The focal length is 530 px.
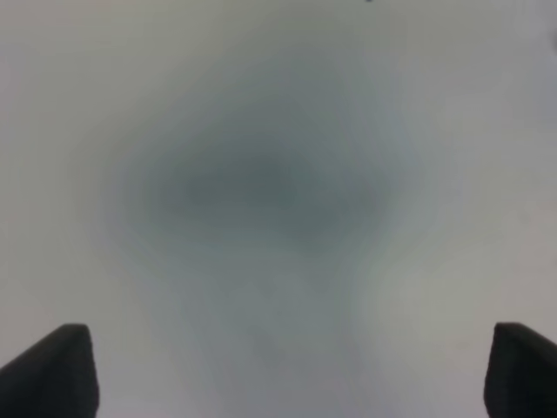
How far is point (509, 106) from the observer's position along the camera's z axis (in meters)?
0.280

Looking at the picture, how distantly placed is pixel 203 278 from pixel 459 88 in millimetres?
172

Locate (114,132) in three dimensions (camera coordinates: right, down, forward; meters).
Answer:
(-0.092, -0.043, 0.288)

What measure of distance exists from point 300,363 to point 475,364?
0.318 ft

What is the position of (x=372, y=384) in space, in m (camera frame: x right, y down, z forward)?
(0.050, 0.097, 0.299)

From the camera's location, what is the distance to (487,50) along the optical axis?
277 millimetres

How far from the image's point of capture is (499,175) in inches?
11.19

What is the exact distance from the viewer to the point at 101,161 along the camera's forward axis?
29.0 centimetres

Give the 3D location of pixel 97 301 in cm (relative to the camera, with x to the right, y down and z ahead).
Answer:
(-10.5, 5.0, 29.9)

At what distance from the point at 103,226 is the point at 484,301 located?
0.214 meters

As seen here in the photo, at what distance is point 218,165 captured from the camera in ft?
0.945

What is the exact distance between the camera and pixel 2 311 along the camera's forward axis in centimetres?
30.1

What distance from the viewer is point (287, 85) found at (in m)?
0.282

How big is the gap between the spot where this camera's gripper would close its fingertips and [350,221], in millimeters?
171

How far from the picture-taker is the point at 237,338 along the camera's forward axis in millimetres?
299

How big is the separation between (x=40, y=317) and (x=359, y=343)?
0.591ft

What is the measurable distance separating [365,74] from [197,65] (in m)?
0.089

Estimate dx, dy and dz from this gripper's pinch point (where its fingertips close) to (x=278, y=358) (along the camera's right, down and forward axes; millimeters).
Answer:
(-6, 52, 175)

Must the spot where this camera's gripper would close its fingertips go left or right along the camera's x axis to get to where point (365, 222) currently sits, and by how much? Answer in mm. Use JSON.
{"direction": "right", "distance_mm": 42}

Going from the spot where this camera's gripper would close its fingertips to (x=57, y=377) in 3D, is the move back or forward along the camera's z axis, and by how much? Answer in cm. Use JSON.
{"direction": "back", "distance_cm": 2.2}

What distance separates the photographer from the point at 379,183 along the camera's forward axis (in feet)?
0.940

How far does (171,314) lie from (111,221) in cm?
6.2
